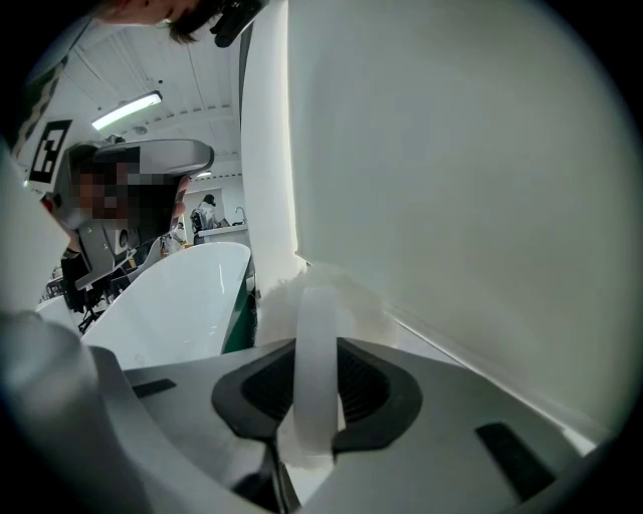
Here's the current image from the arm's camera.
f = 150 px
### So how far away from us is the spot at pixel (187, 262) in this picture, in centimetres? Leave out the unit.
75.3

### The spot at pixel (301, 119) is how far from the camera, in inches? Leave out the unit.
14.2

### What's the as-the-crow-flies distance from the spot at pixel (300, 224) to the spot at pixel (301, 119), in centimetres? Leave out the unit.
33.3

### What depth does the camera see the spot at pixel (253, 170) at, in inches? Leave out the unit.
17.9

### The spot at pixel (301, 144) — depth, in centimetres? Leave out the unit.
39.6

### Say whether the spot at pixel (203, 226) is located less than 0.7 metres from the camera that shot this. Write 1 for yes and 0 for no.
0

